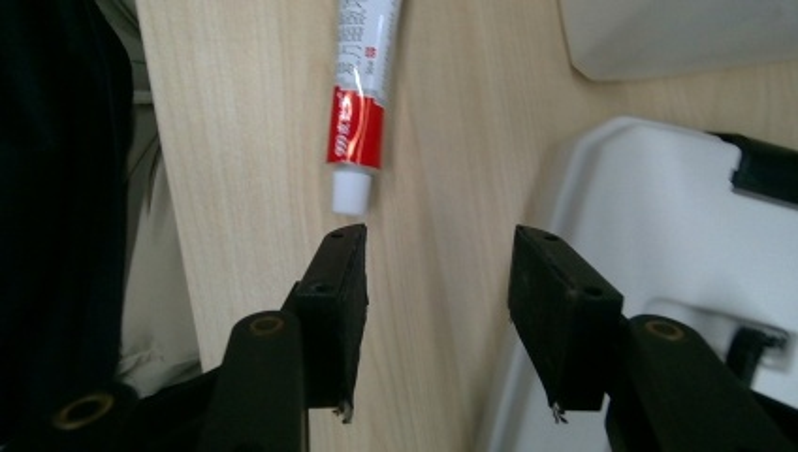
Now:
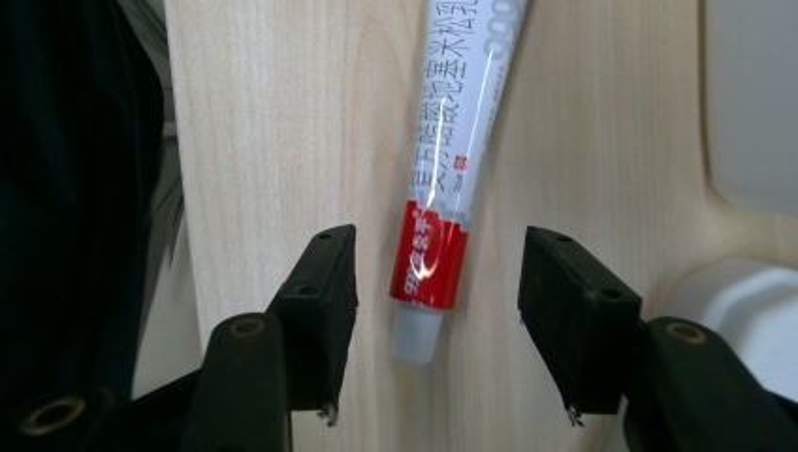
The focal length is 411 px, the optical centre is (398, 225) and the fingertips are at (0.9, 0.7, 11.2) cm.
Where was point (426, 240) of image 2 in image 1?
[349, 113]
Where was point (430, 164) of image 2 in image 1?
[347, 57]
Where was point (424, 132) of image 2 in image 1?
[341, 34]
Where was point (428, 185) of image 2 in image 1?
[347, 72]
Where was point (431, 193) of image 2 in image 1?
[350, 78]
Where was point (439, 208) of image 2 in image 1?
[357, 87]
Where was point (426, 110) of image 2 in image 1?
[341, 17]
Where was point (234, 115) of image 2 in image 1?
[192, 42]
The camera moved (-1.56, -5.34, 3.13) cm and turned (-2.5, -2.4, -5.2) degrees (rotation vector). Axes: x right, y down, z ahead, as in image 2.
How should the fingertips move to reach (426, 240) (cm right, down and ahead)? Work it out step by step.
Match in image 1: (349, 113)
Lens distortion: small
Corrected for the turn = (349, 113) rotated by (2.5, 2.4, 5.2) degrees = (377, 91)
Disparity in y = 91 - 240 = -149 px
Pixels from centre = 91 - 225 = -134 px
Depth = (focal length · move down - pixels from centre · move ahead) / disparity = (411 · (-5.34) - (-134) · 3.13) / (-149) = (-2194.74 - (-419.42)) / (-149) = -1775.32 / (-149) = 11.9 cm
Right of the camera = (x - centre x) · depth / focal length = (426 - 398) · 11.9 / 411 = 0.8 cm
Down from the camera = (y - centre y) · depth / focal length = (240 - 225) · 11.9 / 411 = 0.4 cm
From the fingertips = (right, down, depth) - fingertips = (0.8, 0.4, 11.9) - (0.9, 0.7, 11.2) = (-0.1, -0.3, 0.7) cm
Would the fingertips close on that exact spot? maybe
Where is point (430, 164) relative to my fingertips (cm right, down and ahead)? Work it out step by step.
Match in image 1: (347, 57)
Lens distortion: small
Corrected for the turn = (347, 57) rotated by (2.5, 2.4, 5.2) degrees = (380, 33)
Disparity in y = 33 - 164 = -131 px
Pixels from centre = 33 - 225 = -192 px
Depth = (focal length · move down - pixels from centre · move ahead) / disparity = (411 · (-5.34) - (-192) · 3.13) / (-131) = (-2194.74 - (-600.96)) / (-131) = -1593.78 / (-131) = 12.2 cm
Right of the camera = (x - centre x) · depth / focal length = (430 - 398) · 12.2 / 411 = 0.9 cm
Down from the camera = (y - centre y) · depth / focal length = (164 - 225) · 12.2 / 411 = -1.8 cm
From the fingertips = (right, down, depth) - fingertips = (0.9, -1.8, 12.2) - (0.9, 0.7, 11.2) = (0.0, -2.5, 1.0) cm
Would the fingertips close on that exact spot? no
